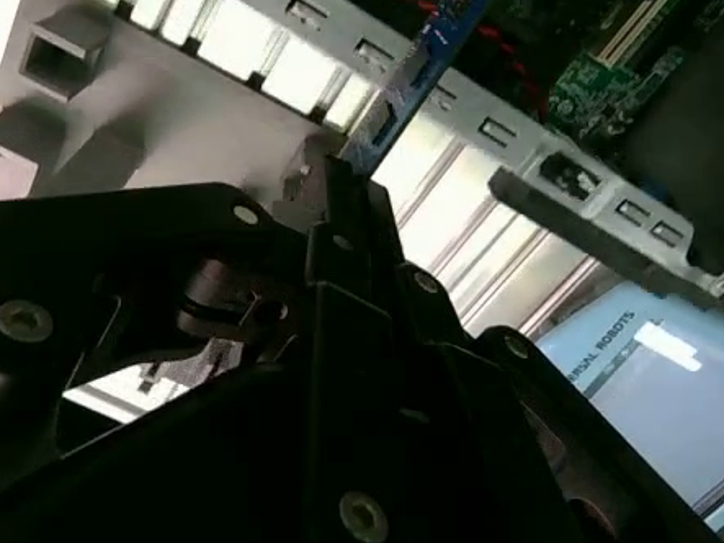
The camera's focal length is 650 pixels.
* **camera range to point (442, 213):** 40 centimeters
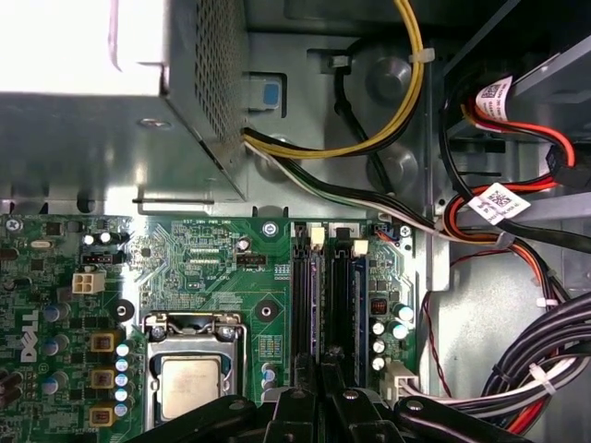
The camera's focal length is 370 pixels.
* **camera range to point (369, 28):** 20 centimeters
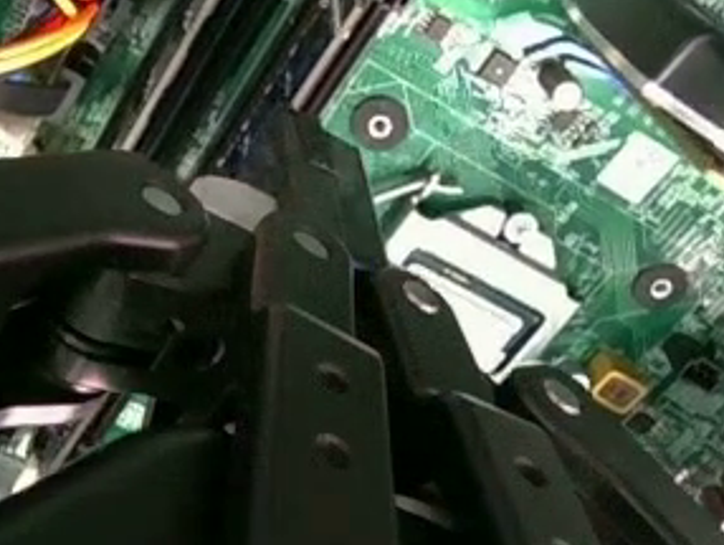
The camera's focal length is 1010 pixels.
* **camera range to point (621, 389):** 24 centimeters
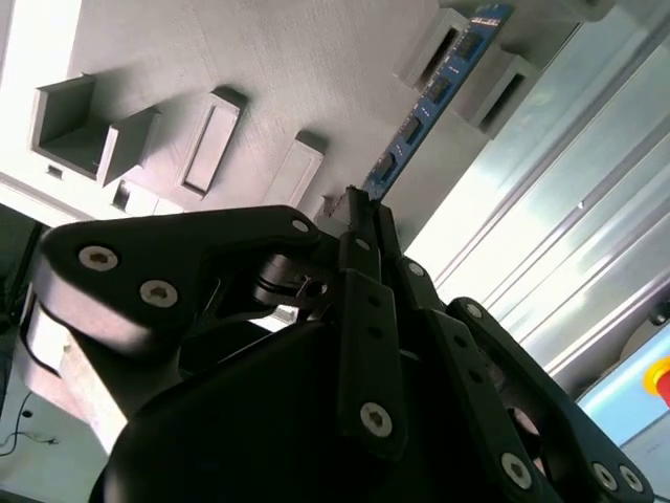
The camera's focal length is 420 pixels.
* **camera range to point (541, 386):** 10 centimeters
